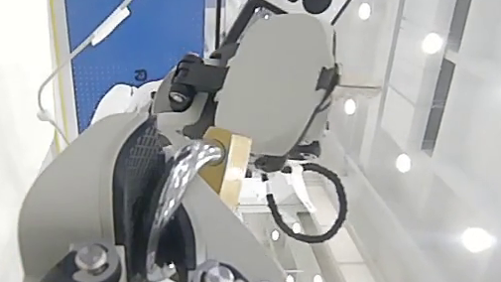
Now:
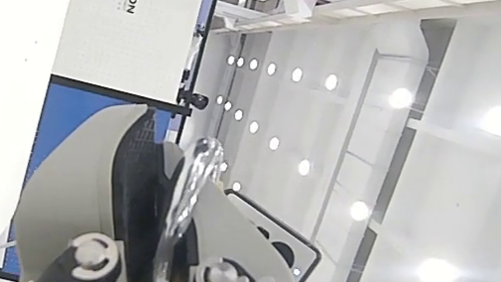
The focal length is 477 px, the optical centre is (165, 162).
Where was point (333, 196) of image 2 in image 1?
[401, 34]
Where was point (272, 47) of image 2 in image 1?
out of view
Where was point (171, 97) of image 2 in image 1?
out of view
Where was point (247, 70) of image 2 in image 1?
out of view
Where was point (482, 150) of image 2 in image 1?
out of view
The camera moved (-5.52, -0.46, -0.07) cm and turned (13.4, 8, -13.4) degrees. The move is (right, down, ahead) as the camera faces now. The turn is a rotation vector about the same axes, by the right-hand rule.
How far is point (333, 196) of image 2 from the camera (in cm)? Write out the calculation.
In image 1: (401, 34)
Lens distortion: small
With the camera's turn undone = (401, 34) rotated by (-13.4, -8, 13.4) degrees = (328, 197)
Parallax in x = 328 - 333 = -5 px, too small to triangulate
Depth ~ 892.4 cm
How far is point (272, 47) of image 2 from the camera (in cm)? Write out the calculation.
In image 1: out of view, so can't triangulate
Depth ~ 1141.6 cm
